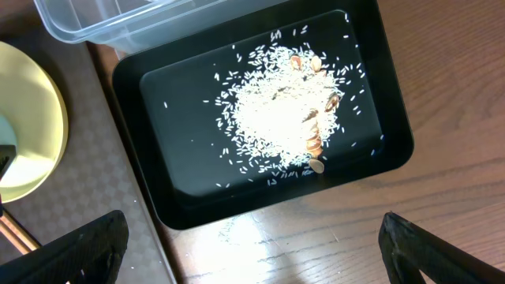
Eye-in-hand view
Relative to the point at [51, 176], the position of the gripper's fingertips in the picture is lower.
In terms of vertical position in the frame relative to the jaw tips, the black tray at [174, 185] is further up.
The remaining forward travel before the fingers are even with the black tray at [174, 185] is 18.3 cm.
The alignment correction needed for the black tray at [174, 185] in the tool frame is 9.1 cm to the left and 10.4 cm down.
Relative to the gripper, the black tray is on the left.
